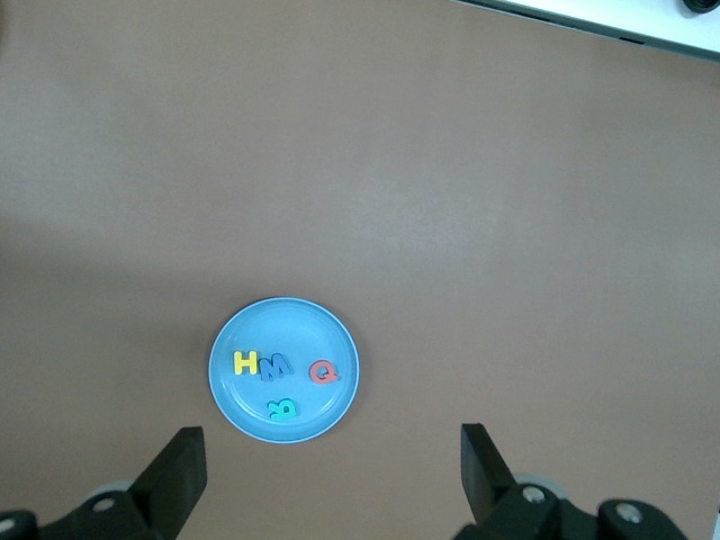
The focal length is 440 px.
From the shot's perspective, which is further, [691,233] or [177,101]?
[691,233]

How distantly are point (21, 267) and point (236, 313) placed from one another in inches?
11.26

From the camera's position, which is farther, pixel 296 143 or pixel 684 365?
pixel 684 365

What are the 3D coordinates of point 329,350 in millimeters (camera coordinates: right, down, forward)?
(-46, 108, 596)

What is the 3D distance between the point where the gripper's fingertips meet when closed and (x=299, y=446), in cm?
48.7

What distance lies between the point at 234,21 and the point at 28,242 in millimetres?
397

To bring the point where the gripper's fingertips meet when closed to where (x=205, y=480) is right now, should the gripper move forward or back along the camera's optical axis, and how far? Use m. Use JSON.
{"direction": "back", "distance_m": 0.018}

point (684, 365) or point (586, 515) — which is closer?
point (586, 515)

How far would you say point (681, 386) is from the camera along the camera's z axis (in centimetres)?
64.2

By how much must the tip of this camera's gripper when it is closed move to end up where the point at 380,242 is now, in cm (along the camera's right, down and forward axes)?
(3.6, -10.0, 43.5)

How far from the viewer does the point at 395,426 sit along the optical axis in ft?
2.020

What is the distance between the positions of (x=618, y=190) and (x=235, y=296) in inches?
21.99

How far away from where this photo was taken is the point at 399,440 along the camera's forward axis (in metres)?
0.617

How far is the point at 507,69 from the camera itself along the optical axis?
0.597 metres

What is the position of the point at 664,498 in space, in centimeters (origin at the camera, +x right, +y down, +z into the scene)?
(45.6, 34.3, 65.1)

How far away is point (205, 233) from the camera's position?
582mm

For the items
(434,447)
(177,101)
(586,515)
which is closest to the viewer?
(586,515)

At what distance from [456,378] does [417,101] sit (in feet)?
1.274

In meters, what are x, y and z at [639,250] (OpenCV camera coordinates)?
(0.401, -0.031, 0.625)

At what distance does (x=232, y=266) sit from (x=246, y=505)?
33.8cm

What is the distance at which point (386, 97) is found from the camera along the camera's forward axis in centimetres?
58.8

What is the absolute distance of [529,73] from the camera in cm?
60.0

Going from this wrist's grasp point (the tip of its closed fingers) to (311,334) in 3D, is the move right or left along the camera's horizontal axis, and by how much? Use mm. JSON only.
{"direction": "left", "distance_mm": 59}

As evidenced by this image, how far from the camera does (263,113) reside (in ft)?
1.897

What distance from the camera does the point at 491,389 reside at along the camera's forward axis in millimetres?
622

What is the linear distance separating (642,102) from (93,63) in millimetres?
750

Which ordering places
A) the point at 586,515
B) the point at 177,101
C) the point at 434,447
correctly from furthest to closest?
the point at 434,447
the point at 177,101
the point at 586,515
